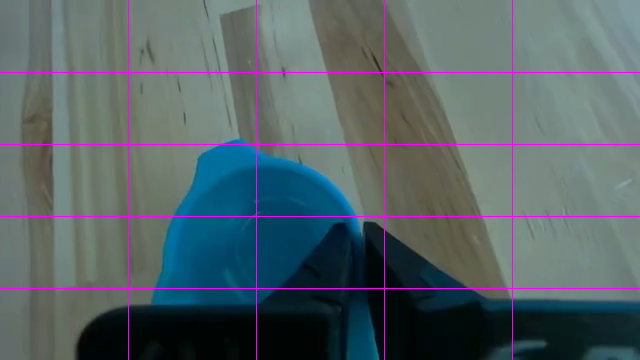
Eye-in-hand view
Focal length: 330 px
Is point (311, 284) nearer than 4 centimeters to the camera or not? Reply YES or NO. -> NO
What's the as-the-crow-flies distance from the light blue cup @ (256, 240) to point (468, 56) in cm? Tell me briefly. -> Best guess: 12.0 centimeters.
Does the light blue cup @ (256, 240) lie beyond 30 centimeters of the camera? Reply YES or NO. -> NO
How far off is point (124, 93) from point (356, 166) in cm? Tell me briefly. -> About 11.6 centimeters apart.
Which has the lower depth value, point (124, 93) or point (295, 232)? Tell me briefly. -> Point (295, 232).
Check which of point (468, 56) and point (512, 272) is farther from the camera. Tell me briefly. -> Point (468, 56) is further.
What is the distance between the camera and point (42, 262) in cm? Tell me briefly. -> I'd say 13.7 centimeters.
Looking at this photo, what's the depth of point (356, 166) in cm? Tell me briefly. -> The depth is 13.5 centimeters.
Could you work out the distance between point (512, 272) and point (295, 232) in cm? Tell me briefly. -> It comes to 8.2 centimeters.
